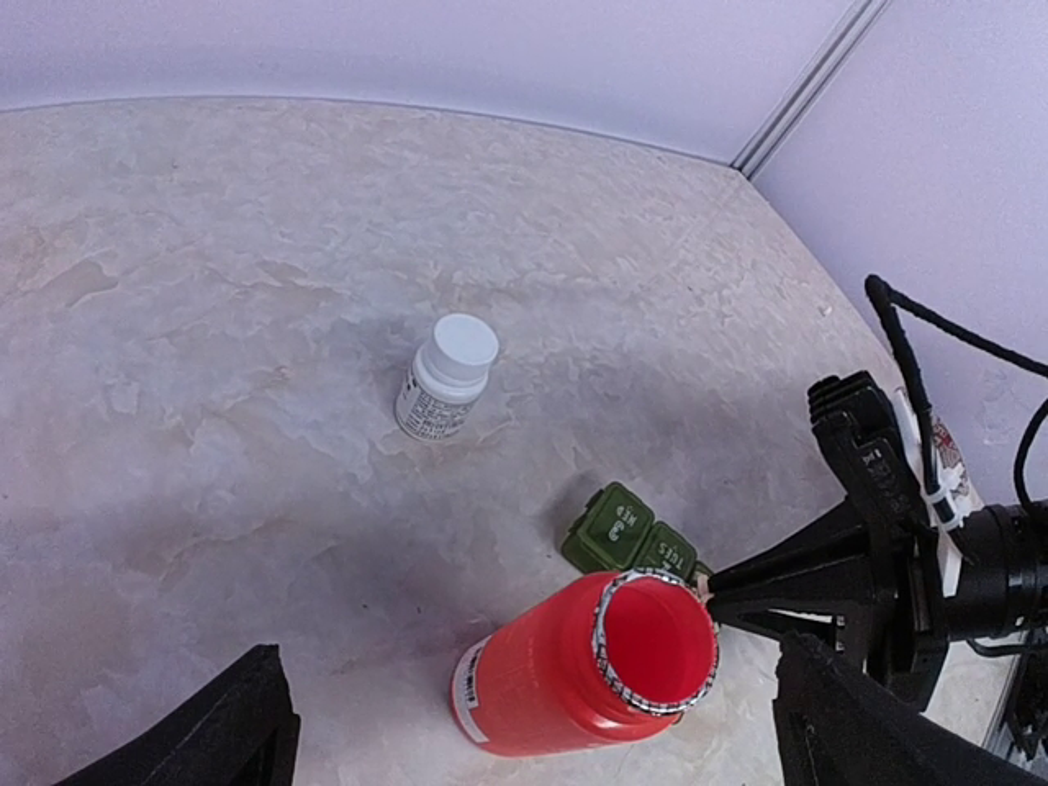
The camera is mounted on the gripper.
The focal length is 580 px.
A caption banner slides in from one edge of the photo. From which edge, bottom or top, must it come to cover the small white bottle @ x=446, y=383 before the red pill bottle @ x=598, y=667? top
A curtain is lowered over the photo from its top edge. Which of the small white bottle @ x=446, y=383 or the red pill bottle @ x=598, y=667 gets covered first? the small white bottle
